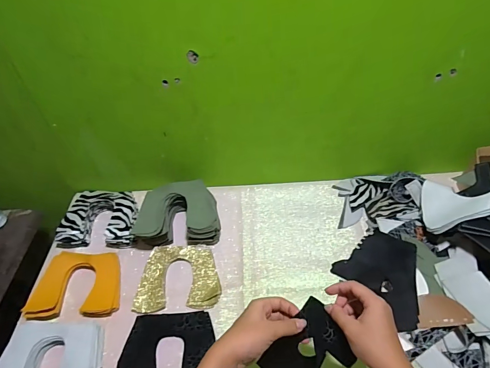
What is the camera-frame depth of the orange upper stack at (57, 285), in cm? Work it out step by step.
Edge pixels: (24, 306), (119, 305)
Physical span across the line of sight ≈ 18.5 cm
Span in the image = √((119 − 24)² + (306 − 305)²) = 95 px
Focal length ≈ 330 px
Distance from the camera = focal length × physical span / span in the image = 330 × 18.5 / 95 = 64.3 cm
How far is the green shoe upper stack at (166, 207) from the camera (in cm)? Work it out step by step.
Edge pixels: (131, 230), (220, 230)
Physical span across the line of sight ≈ 19.6 cm
Span in the image = 220 − 131 = 89 px
Distance from the camera = focal length × physical span / span in the image = 330 × 19.6 / 89 = 72.7 cm
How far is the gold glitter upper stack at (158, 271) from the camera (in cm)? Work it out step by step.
Edge pixels: (136, 290), (221, 290)
Physical span across the line of sight ≈ 16.8 cm
Span in the image = 221 − 136 = 85 px
Distance from the camera = focal length × physical span / span in the image = 330 × 16.8 / 85 = 65.2 cm
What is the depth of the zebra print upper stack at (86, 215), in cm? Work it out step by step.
Edge pixels: (61, 219), (136, 219)
Physical span across the line of sight ≈ 16.7 cm
Span in the image = 136 − 61 = 75 px
Distance from the camera = focal length × physical span / span in the image = 330 × 16.7 / 75 = 73.5 cm
